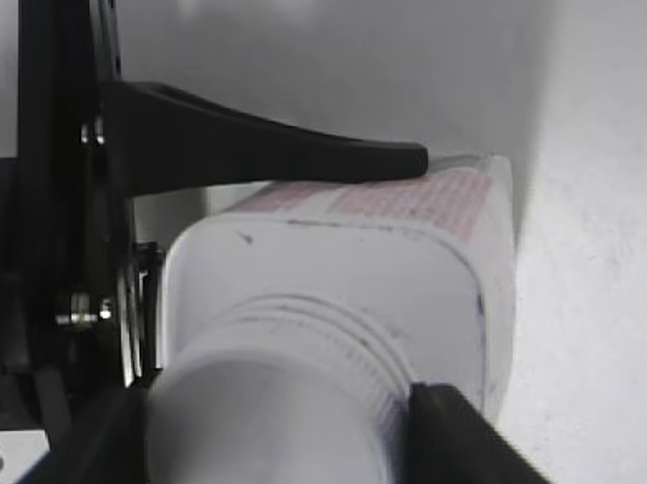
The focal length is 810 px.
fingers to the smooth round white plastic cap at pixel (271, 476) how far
0.5 centimeters
